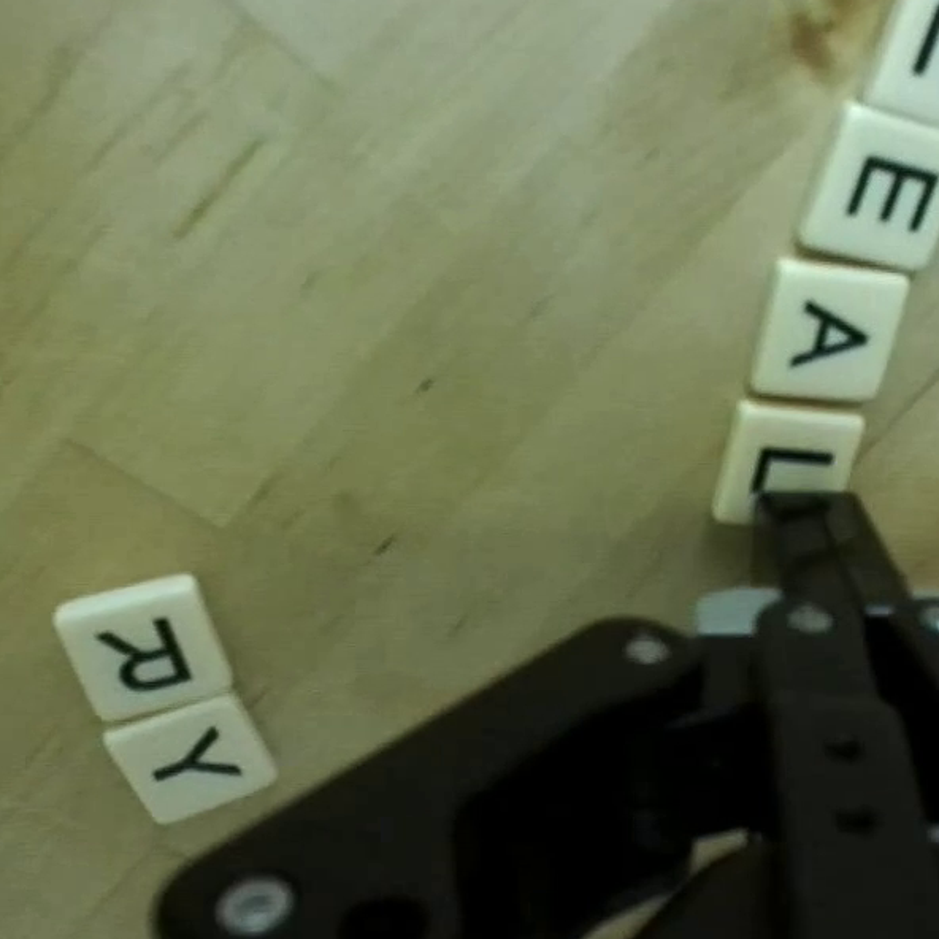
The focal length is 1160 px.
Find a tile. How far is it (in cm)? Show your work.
Position in the image: (135, 633)
Endpoints: (73, 667), (213, 628)
Size in pixels = sqrt((213 - 73)^2 + (667 - 628)^2) = 145 px
Physical size: about 1.9 cm
Depth = focal length * physical size / size in pixels = 1160 * 1.9 / 145 = 15.2 cm
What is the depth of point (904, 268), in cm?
16.0
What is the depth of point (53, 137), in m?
0.131
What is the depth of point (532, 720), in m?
0.108
